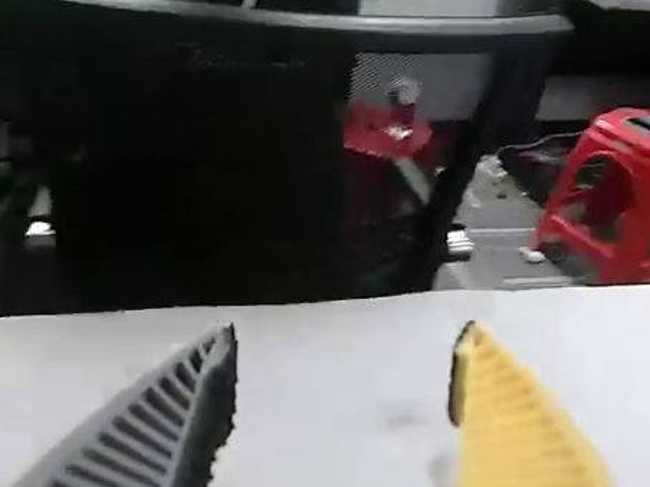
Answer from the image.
Checking: how far is the black chair at column 213, row 134 from my camera right now? Answer: Roughly 55.8 centimetres.
How far away does pixel column 97, row 378 sit from the point where this was shot? Answer: Roughly 43.9 centimetres.
I'd like the distance from the camera to pixel column 502, row 158. Answer: Roughly 205.1 centimetres.
How far away does pixel column 240, row 372 sit from the point where this was shot? Answer: Roughly 45.6 centimetres.
How much deeper does pixel column 521, row 221 sit in the image than pixel column 166, row 407? Answer: Roughly 172.9 centimetres.
